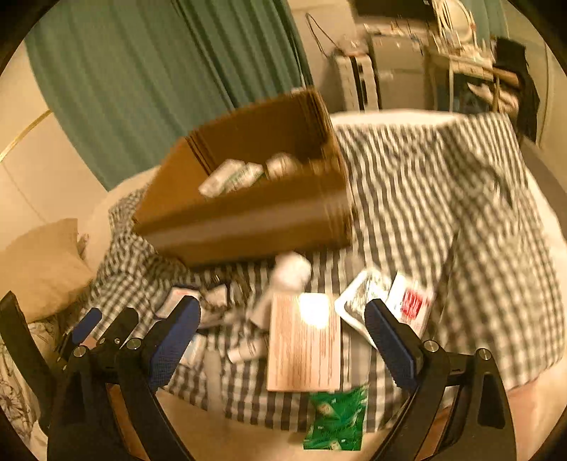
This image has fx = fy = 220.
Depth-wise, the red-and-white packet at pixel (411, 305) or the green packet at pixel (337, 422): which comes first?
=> the green packet
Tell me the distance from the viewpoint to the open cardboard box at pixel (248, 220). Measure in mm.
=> about 224mm
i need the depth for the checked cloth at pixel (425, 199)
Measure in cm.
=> about 29.0cm
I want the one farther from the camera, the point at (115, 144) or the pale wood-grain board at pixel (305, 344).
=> the point at (115, 144)
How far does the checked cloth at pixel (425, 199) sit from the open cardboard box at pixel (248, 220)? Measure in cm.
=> about 27.3cm
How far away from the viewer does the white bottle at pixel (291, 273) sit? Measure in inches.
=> about 10.0in
